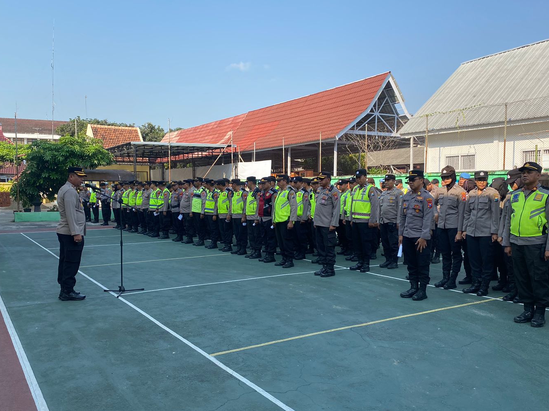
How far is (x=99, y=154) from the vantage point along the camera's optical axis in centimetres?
2713

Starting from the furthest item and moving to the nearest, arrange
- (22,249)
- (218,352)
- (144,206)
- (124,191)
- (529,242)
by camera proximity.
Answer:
1. (124,191)
2. (144,206)
3. (22,249)
4. (529,242)
5. (218,352)

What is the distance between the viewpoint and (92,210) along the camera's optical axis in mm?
24243

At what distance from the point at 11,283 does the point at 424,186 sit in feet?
25.1

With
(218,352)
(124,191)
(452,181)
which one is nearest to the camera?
(218,352)

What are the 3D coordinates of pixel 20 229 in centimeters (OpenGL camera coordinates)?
(-1040, -97, -1911)

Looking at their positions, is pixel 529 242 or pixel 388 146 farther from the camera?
pixel 388 146

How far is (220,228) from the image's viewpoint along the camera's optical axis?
12.7 metres

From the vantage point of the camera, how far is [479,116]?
18.1 meters

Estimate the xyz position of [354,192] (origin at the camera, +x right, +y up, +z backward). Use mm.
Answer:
(1718, 287, -9927)

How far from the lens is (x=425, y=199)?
7125mm

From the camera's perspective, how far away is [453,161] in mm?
19276

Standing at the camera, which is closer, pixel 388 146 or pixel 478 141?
pixel 478 141

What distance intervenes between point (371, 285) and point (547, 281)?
289cm

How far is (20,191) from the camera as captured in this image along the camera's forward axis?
2653 centimetres

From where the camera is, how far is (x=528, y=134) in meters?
15.6

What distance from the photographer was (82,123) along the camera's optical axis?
60.5 metres

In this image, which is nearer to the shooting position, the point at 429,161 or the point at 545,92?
the point at 545,92

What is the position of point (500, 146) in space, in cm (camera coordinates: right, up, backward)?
(864, 225, -1751)

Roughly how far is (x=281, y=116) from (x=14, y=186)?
16.6 metres

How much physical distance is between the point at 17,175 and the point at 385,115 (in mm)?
22666

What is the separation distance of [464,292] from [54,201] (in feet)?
91.8

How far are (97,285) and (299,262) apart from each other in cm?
452
